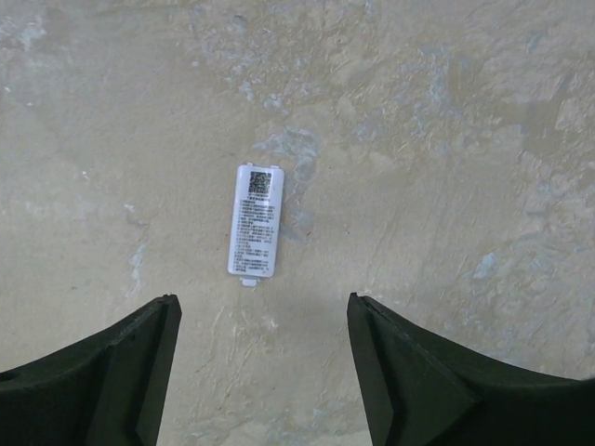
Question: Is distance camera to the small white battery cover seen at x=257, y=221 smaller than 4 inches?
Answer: No.

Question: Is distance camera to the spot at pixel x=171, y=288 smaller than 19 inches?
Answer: Yes.

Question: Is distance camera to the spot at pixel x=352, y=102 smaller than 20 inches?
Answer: Yes.

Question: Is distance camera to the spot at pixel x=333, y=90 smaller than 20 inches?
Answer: Yes.

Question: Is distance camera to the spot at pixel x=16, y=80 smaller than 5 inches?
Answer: No.

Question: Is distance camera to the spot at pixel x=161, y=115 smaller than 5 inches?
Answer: No.

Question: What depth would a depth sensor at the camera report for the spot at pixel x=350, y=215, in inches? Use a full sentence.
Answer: The distance between the camera and the spot at pixel x=350, y=215 comes out to 8.5 inches.

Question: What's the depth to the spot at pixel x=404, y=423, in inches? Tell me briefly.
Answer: The spot at pixel x=404, y=423 sits 3.6 inches from the camera.

